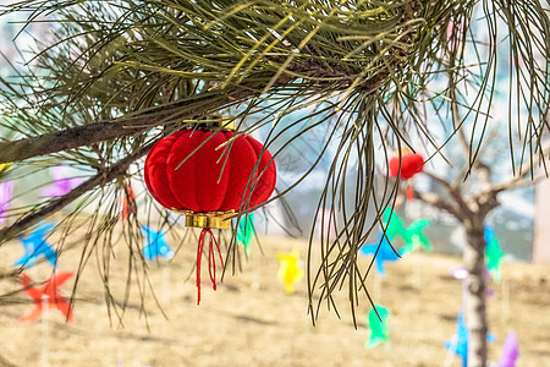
depth to the pink pinwheel seen at column 61, row 184: 11.4 ft
lens-to-spot at pixel column 449, row 246 distance: 13.8 ft
depth at the green pinwheel seen at column 493, row 253: 11.2 ft
3D dist the green pinwheel seen at column 493, row 253 to the pink pinwheel seen at column 61, row 184: 4.6 ft
depth of the spot at pixel column 236, row 288: 12.3 ft
the spot at pixel column 384, row 288 range from camera: 12.5 ft
